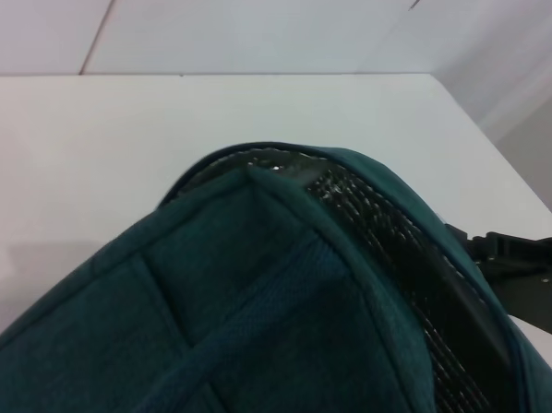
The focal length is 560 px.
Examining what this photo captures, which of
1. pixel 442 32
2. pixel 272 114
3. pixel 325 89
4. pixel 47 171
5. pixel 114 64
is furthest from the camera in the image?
pixel 442 32

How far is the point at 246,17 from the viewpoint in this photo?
48.4 centimetres

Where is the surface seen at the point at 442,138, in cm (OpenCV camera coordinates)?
(22.3, -9.1, 75.5)

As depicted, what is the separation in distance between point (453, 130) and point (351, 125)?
0.229 meters

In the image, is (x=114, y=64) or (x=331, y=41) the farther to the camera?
(x=331, y=41)

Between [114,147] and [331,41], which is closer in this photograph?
[114,147]

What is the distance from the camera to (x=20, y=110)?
0.384 meters

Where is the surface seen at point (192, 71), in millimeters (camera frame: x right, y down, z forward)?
(-75, -122, 510)

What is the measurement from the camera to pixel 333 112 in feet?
2.060

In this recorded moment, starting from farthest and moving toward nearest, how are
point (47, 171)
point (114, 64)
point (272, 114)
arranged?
point (272, 114)
point (114, 64)
point (47, 171)

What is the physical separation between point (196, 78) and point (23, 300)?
27.5 centimetres

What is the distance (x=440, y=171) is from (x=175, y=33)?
38.6cm

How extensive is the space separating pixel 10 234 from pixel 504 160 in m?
0.712

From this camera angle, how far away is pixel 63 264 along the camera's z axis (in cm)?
33.6

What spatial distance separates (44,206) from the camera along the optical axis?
1.152 feet

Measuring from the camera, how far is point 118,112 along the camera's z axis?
1.428 feet

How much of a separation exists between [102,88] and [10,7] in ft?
0.338

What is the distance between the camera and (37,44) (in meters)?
0.382

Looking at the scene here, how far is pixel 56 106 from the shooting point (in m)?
0.403

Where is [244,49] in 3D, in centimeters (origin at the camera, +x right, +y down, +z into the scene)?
(-3.0, -14.6, 52.3)

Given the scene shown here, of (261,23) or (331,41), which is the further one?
(331,41)

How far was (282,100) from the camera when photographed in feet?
1.906

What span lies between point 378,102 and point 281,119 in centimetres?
19.5
